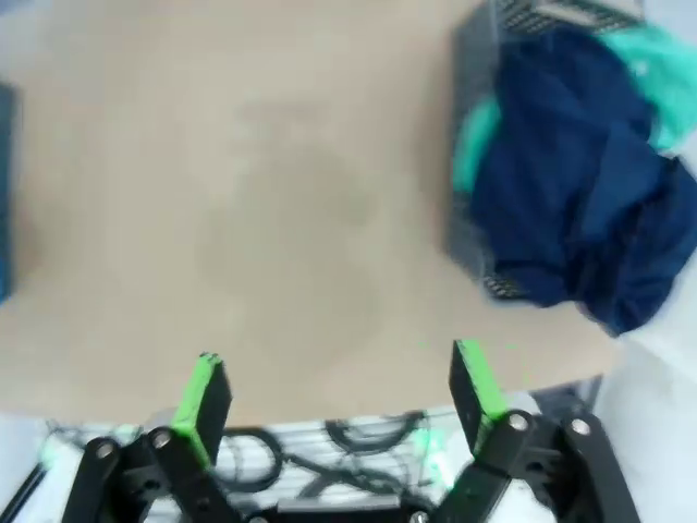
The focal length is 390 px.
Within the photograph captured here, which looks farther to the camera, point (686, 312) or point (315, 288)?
point (686, 312)

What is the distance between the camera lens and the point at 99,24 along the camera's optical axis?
33.2 cm

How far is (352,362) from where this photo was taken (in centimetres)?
48.0

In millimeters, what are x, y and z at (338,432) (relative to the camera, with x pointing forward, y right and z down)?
(680, -19, 295)

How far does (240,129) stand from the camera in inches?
15.40

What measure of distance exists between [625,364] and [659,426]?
34.7 centimetres

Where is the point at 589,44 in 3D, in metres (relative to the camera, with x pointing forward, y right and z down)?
(0.218, 0.177, -0.165)

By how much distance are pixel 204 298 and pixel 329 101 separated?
0.26 m

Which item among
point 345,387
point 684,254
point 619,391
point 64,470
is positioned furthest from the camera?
point 619,391

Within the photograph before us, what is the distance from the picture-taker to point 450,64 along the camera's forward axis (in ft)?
1.29

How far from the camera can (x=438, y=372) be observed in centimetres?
50.1

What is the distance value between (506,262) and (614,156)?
13.3 centimetres

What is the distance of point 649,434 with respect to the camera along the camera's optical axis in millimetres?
1241

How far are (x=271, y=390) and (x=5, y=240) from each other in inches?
16.24

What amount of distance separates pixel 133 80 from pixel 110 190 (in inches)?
5.01

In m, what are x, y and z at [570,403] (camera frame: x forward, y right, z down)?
(1.558, 1.021, 0.618)

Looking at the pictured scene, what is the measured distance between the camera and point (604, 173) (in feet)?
0.70

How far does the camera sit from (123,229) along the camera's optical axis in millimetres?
403

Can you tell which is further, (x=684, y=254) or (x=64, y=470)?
(x=64, y=470)

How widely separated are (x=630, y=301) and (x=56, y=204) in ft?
1.99

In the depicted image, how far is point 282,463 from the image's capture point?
2.193ft

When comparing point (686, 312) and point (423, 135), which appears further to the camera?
point (686, 312)

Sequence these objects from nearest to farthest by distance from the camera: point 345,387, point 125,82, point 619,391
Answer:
point 125,82, point 345,387, point 619,391
